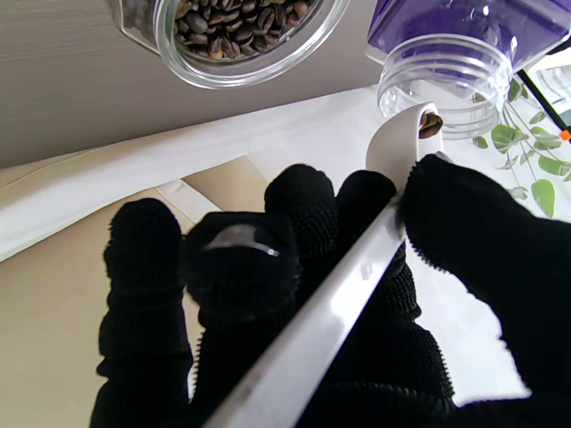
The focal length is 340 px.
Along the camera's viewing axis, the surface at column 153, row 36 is 0.150 m out.
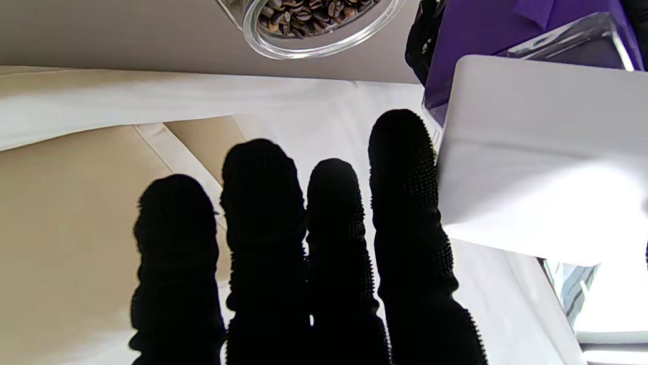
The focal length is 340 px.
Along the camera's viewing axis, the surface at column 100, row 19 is 0.330 m out.
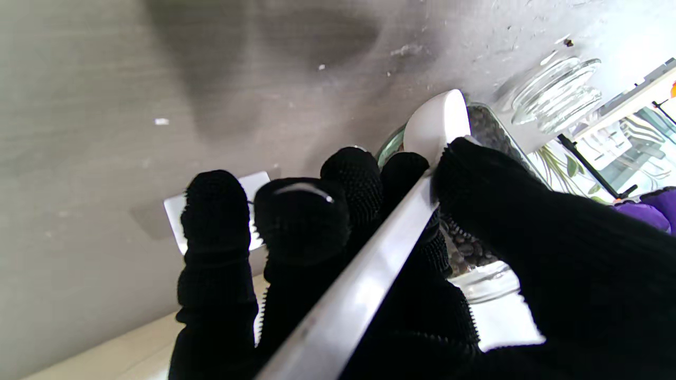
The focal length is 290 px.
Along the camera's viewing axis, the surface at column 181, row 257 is 0.246 m out.
